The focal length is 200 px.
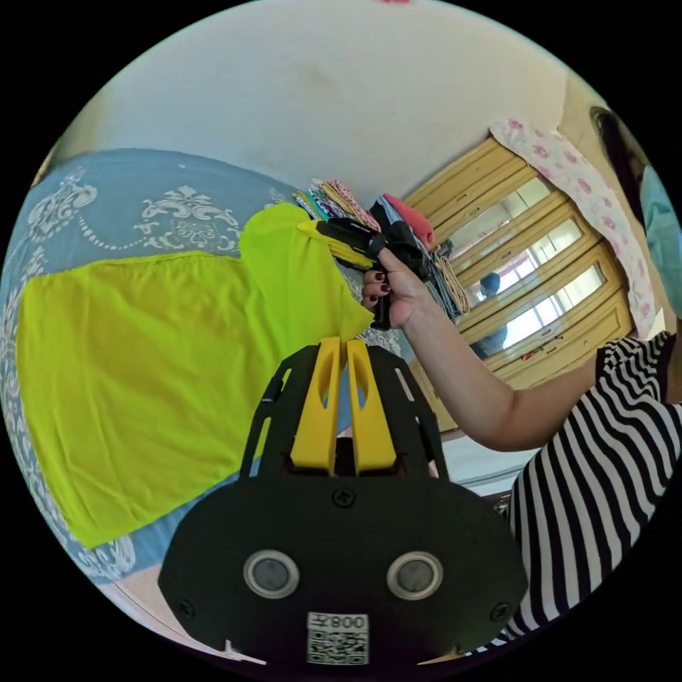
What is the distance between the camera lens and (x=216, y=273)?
305mm

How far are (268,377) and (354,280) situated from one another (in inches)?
20.96

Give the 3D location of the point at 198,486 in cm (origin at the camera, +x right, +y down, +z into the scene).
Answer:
(-16.3, 15.6, 15.3)

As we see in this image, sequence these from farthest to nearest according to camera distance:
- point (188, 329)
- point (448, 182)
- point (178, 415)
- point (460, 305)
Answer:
point (448, 182), point (460, 305), point (188, 329), point (178, 415)

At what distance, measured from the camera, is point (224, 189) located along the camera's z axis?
0.426 metres

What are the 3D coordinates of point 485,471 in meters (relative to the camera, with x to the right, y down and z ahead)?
(1.257, 1.106, 1.298)

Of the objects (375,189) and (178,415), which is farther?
(375,189)

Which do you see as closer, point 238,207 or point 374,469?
point 374,469

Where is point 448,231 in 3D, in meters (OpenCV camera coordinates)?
(0.729, -0.807, 1.147)

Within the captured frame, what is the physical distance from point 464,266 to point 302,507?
5.148ft

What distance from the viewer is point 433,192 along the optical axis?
1.121 meters

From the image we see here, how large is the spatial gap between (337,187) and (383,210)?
1.526 feet

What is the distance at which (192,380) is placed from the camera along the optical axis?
208mm

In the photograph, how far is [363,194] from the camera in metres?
1.080

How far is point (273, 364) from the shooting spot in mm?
302

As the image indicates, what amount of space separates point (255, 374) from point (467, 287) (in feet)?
4.855

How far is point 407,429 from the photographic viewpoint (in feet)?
0.232

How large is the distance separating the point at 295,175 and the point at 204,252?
2.573 ft

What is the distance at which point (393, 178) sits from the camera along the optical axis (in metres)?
1.031

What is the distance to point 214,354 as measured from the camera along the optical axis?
0.247 m

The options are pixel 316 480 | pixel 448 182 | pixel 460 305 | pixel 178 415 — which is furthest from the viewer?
pixel 448 182

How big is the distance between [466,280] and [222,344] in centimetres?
149.7

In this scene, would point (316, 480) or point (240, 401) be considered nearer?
point (316, 480)
